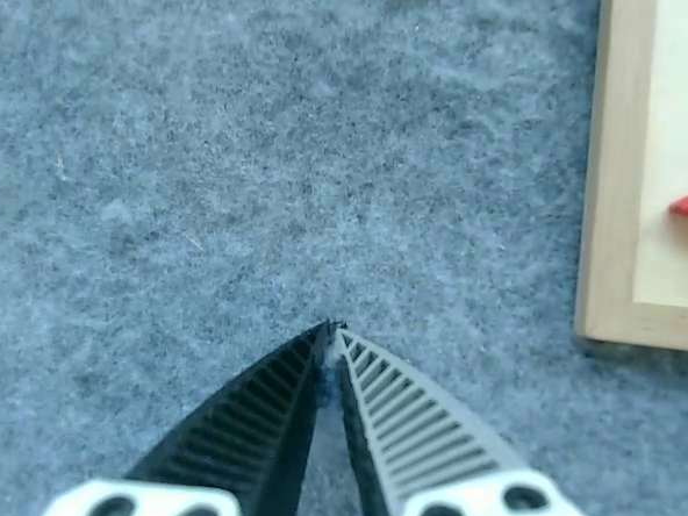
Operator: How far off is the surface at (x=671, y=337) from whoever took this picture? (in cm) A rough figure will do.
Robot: It's roughly 11 centimetres from the lens.
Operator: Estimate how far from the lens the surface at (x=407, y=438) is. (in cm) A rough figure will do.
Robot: It's roughly 9 centimetres from the lens.
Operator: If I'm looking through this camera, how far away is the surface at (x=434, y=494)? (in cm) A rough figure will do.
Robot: About 7 centimetres.
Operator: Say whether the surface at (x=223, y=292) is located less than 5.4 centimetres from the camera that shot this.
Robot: no
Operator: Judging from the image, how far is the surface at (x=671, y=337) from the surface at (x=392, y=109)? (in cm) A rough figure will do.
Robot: approx 8 centimetres
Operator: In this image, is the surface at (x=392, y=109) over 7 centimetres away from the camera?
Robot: yes
